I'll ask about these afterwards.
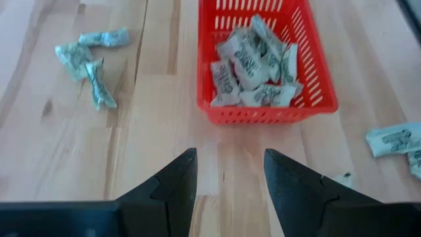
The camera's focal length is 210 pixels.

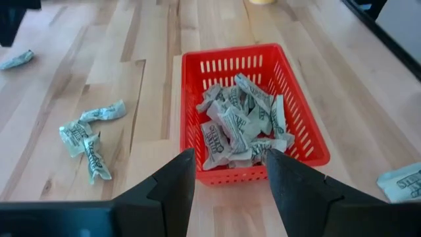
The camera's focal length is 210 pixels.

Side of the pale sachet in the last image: left.
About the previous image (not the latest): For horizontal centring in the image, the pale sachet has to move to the left.
